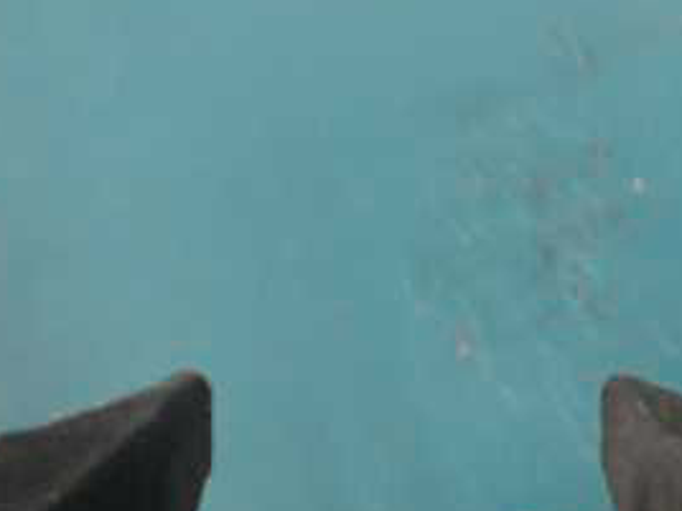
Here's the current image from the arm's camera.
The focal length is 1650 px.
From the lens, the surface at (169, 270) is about 34.1 cm away.
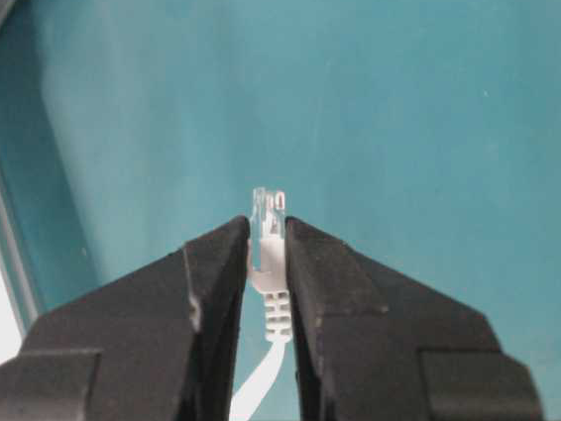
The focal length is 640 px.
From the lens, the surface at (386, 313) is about 8.7 cm away.
